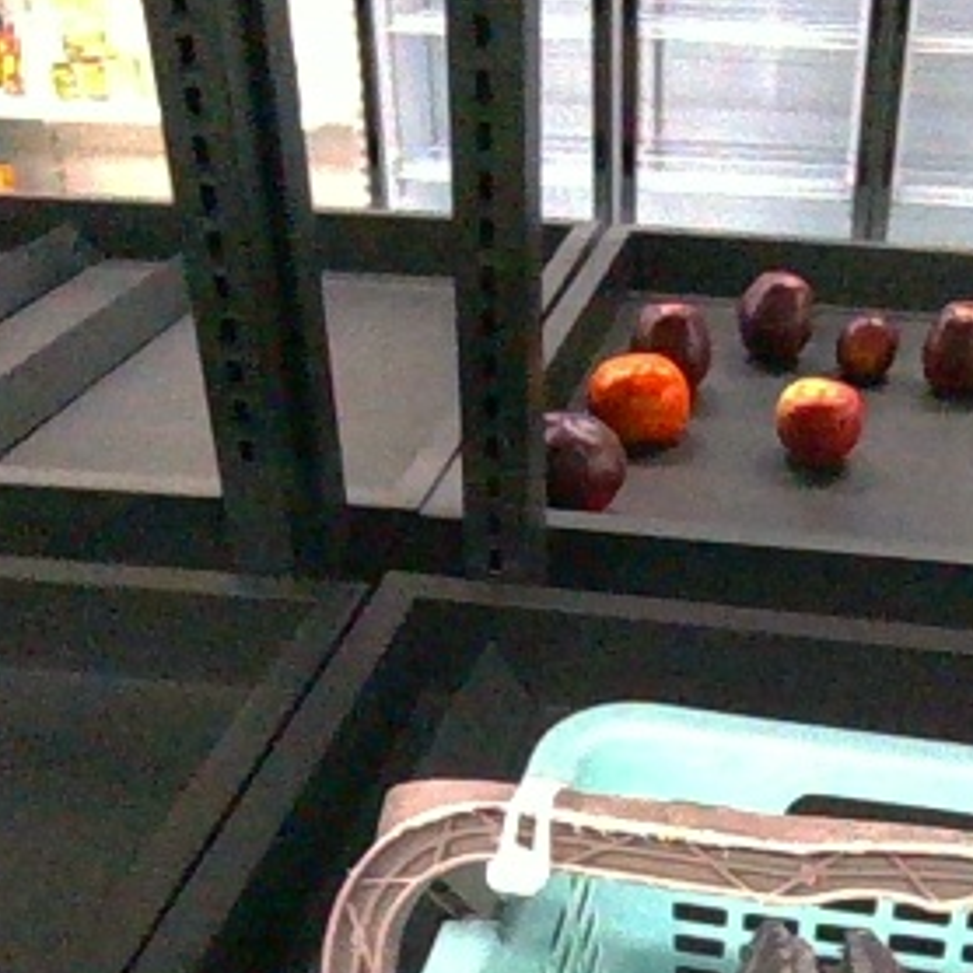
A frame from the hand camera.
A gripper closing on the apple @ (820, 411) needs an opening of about 75 mm.
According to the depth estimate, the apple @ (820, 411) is 1198 mm from the camera.
